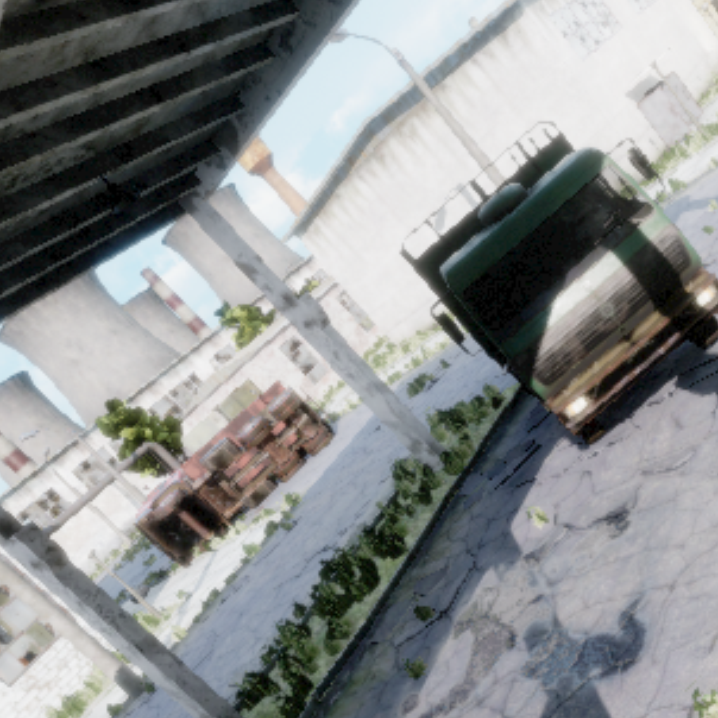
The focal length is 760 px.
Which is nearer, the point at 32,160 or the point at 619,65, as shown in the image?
the point at 32,160

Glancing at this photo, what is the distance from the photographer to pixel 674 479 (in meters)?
8.97

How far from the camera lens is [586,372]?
33.4 feet

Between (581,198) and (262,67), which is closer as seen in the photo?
(581,198)

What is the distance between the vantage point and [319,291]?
179 ft

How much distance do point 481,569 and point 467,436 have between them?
6016 mm

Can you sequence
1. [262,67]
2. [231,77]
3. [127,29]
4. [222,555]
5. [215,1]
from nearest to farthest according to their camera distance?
[127,29]
[215,1]
[231,77]
[262,67]
[222,555]

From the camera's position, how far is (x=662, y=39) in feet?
111

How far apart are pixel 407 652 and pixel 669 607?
4757 millimetres

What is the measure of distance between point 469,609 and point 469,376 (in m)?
12.9

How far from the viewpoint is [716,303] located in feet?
31.9

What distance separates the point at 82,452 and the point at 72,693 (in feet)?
158

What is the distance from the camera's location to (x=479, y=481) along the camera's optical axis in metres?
14.4

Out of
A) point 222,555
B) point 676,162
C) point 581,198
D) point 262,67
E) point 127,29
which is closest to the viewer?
point 127,29

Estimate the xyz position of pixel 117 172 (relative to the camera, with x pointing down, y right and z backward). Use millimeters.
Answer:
(-2834, -3542, -12575)

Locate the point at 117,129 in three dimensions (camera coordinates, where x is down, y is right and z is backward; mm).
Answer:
(-3361, -3409, -12128)

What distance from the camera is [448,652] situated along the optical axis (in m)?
9.92

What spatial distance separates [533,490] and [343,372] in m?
6.17

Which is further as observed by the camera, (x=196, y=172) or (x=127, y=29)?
(x=196, y=172)

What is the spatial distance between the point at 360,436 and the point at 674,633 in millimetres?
21961

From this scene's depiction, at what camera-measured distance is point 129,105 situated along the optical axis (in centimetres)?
1137

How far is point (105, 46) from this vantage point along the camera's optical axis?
32.9ft

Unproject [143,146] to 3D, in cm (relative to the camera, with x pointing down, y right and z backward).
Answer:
(-332, -323, -1284)
